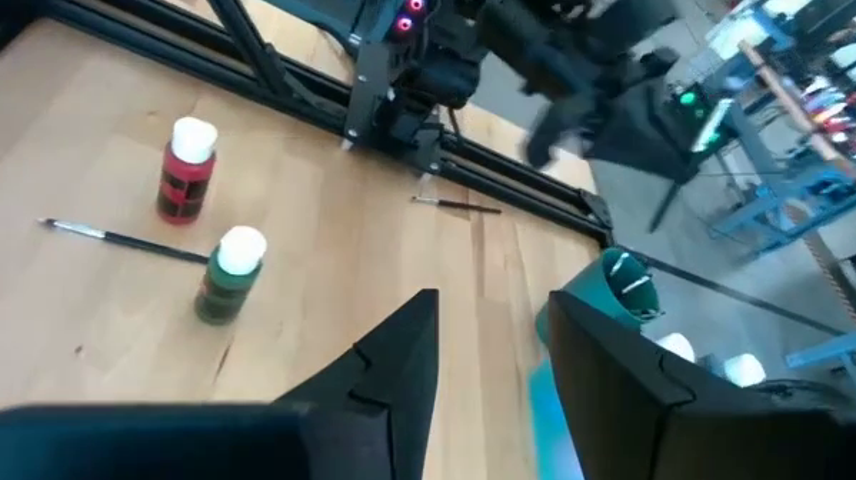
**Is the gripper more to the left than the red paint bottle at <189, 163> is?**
no

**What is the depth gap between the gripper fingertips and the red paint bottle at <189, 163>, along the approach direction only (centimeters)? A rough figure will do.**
24

